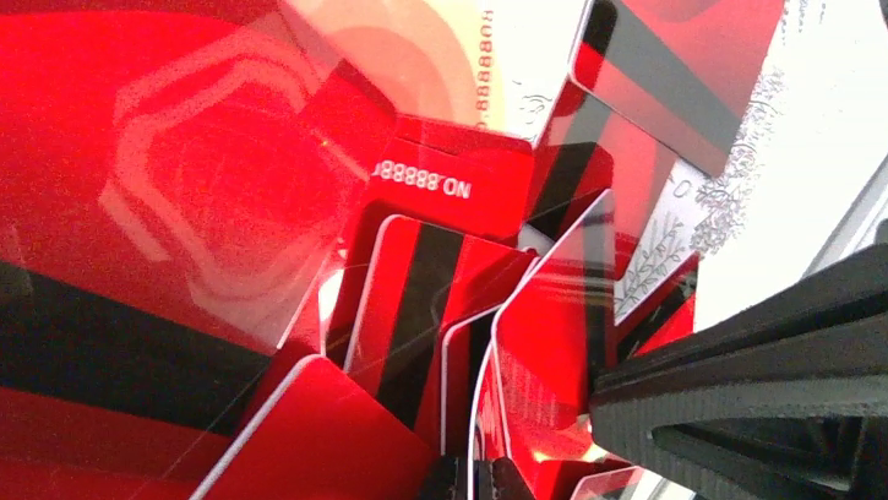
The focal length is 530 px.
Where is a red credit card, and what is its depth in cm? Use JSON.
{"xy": [446, 275], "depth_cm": 8.8}
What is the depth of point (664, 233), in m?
0.149
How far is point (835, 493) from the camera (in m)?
0.127
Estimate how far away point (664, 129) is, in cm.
12.9
